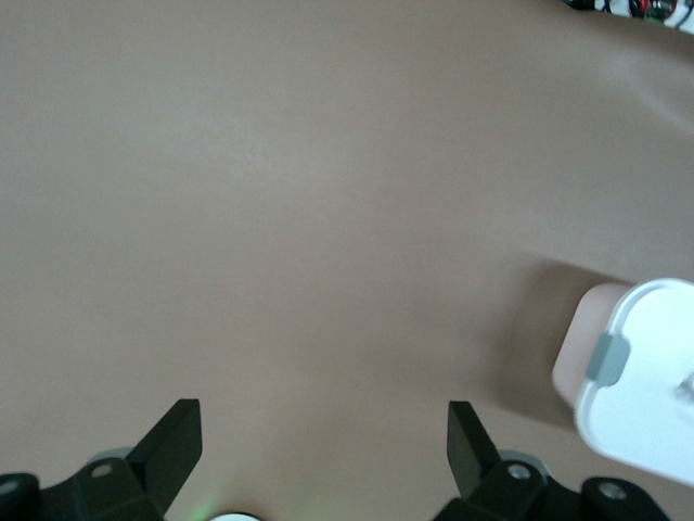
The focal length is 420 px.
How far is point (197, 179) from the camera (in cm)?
66.1
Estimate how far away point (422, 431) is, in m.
0.693
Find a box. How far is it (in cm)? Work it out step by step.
Location: (651, 368)
Endpoints: (623, 286), (623, 461)
Apparent size = 461 - 286 = 175 px
Actual size ≈ 22.7 cm
Distance from the camera = focal length * actual size / apparent size = 420 * 22.7 / 175 = 54.5 cm
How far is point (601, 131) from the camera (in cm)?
63.8
